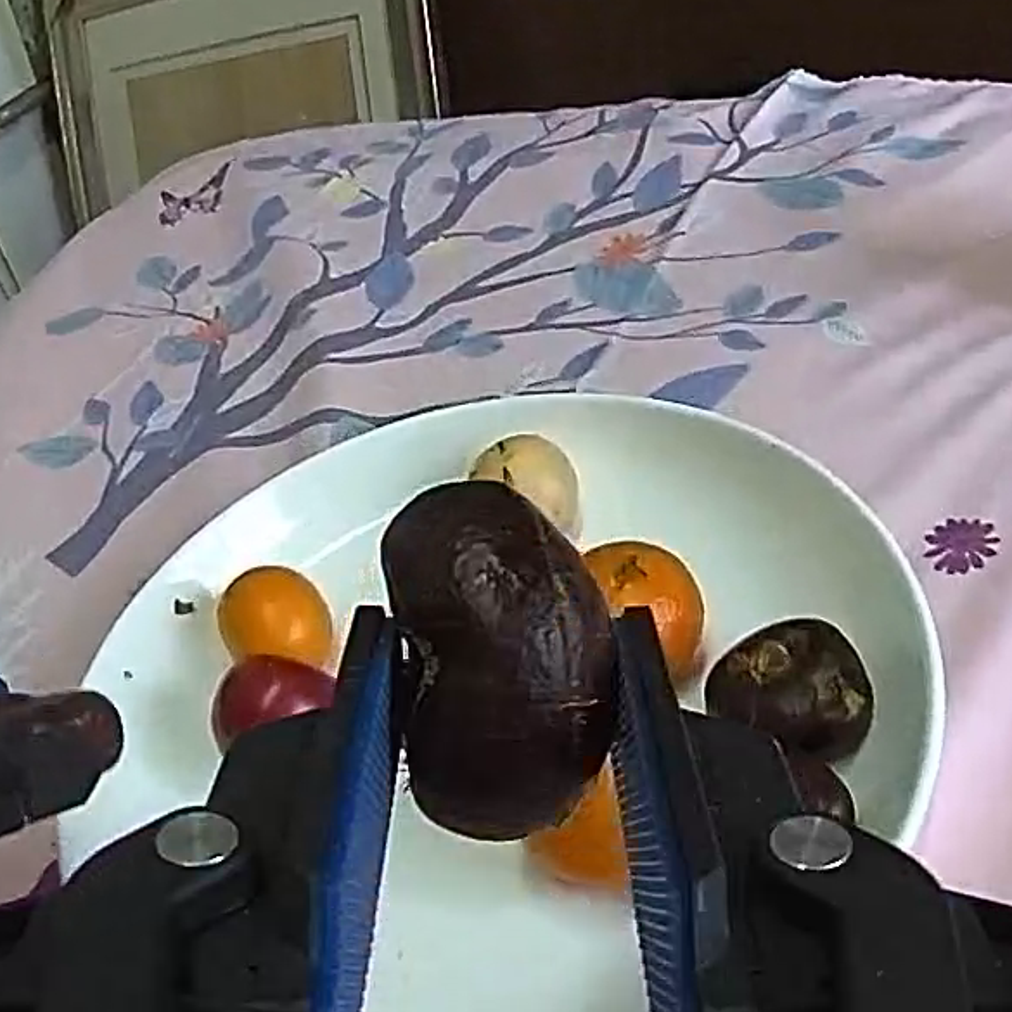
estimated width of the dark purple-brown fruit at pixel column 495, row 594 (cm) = 2.1
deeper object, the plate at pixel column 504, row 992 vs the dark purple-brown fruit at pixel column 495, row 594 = plate
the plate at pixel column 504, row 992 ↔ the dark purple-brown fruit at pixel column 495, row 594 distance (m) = 0.183
